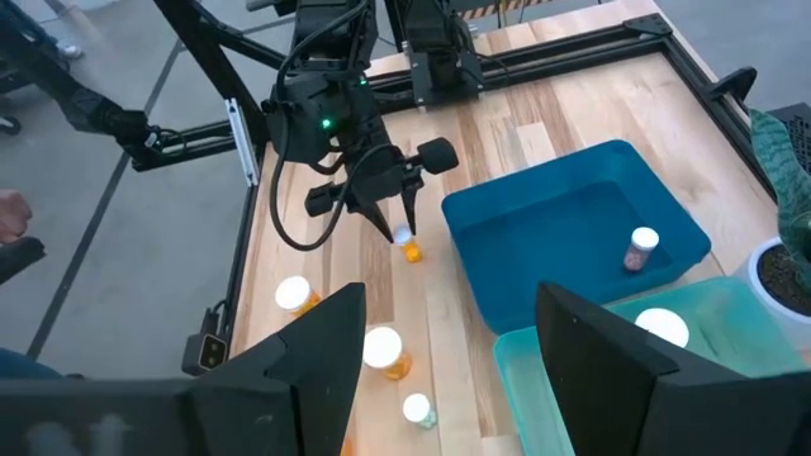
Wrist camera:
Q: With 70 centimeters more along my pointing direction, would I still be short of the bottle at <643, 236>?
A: Nope.
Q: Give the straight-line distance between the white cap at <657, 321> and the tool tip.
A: Roughly 14.7 inches.
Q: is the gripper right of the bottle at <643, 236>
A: Nope.
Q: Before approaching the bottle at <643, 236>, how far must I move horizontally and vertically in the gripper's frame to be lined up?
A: 9.7 inches right, 4.2 inches down.
